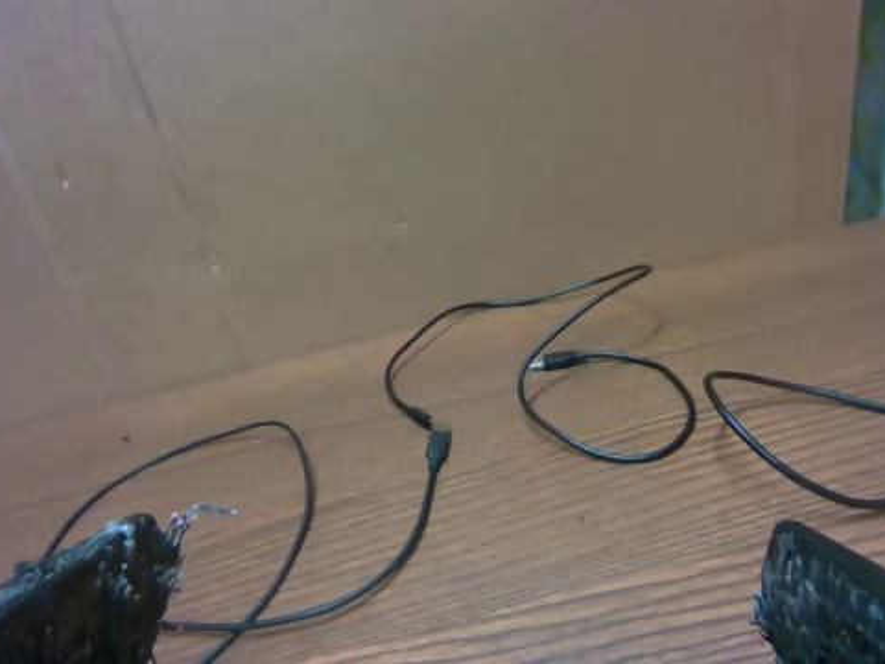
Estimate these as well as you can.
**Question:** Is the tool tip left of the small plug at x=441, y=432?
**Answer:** No.

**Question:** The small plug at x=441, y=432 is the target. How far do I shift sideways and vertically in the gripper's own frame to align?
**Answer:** Left: 28 mm, down: 184 mm.

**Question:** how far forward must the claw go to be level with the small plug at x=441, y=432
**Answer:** Approx. 301 mm.

